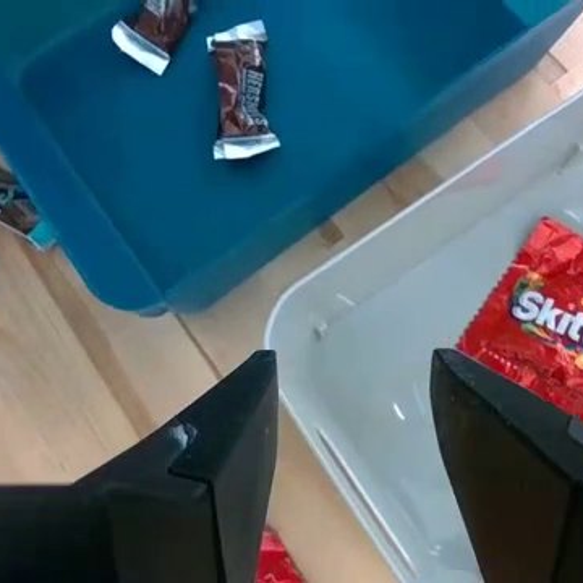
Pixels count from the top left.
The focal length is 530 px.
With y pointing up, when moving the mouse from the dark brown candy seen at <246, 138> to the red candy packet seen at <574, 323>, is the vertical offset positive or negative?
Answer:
negative
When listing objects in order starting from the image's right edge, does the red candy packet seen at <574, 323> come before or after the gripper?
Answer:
before
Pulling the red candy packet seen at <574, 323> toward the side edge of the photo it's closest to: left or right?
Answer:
right
